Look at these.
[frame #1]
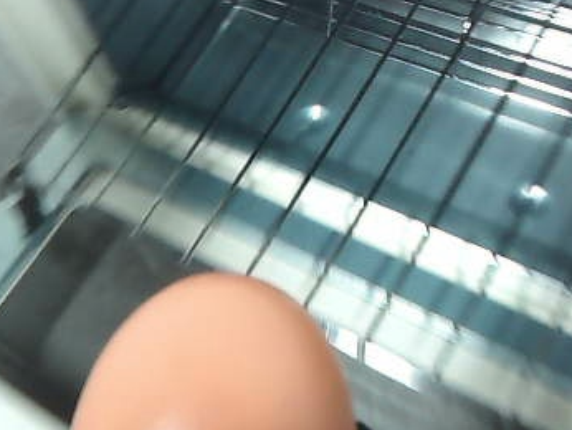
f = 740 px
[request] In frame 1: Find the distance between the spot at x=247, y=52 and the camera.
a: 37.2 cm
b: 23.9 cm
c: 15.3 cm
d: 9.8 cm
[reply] a: 37.2 cm
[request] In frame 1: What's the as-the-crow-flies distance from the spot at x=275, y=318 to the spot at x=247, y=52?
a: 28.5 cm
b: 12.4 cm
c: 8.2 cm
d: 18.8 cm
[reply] a: 28.5 cm
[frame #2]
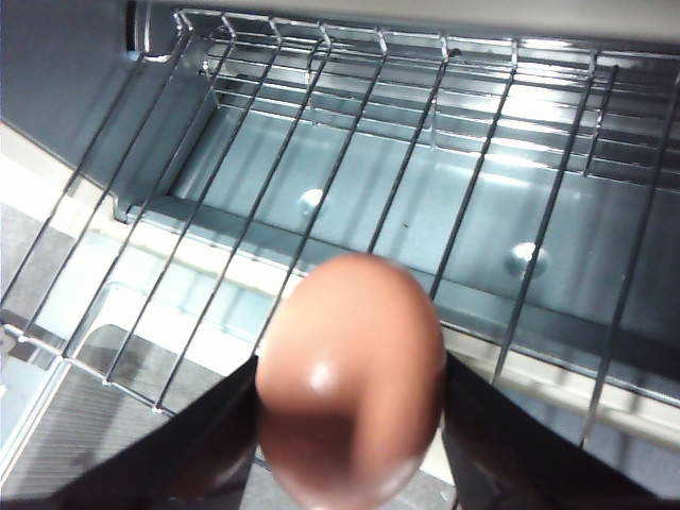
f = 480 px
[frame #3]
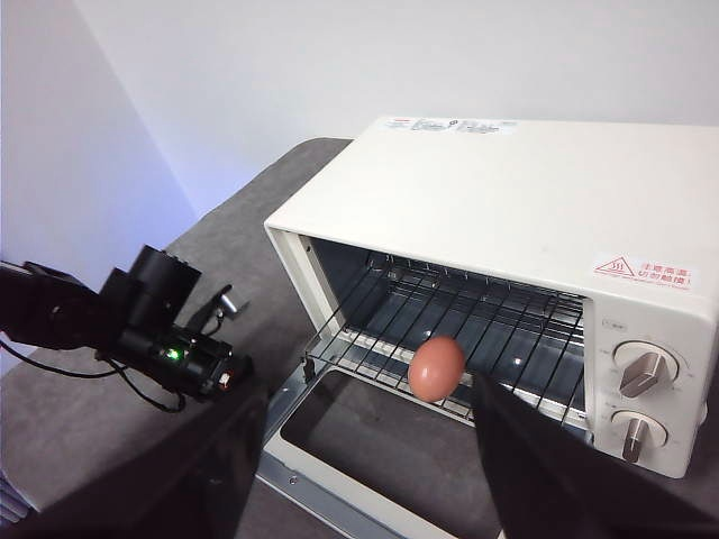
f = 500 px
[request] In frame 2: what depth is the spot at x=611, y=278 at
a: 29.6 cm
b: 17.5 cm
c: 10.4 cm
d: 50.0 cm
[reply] b: 17.5 cm
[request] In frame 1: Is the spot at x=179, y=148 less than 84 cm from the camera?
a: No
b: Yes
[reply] b: Yes
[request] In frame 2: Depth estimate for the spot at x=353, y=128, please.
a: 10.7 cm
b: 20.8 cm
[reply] b: 20.8 cm
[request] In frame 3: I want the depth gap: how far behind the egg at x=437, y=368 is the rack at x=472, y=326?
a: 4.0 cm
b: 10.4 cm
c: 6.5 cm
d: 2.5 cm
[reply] b: 10.4 cm
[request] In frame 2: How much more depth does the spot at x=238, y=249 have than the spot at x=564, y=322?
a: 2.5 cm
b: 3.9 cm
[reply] b: 3.9 cm
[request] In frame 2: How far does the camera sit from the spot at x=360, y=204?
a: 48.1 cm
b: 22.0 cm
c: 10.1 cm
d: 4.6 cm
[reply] b: 22.0 cm
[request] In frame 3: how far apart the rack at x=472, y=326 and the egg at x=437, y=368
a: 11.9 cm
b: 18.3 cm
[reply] a: 11.9 cm
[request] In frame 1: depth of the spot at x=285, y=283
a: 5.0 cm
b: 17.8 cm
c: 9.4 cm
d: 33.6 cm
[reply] d: 33.6 cm
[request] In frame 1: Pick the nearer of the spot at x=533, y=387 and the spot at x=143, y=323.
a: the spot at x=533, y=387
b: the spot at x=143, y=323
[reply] b: the spot at x=143, y=323
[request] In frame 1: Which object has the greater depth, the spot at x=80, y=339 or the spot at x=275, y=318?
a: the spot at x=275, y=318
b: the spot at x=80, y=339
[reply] b: the spot at x=80, y=339
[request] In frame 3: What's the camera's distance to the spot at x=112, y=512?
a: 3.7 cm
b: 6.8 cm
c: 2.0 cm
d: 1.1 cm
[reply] b: 6.8 cm
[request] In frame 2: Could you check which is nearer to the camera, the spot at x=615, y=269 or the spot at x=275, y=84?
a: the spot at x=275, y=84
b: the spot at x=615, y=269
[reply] b: the spot at x=615, y=269
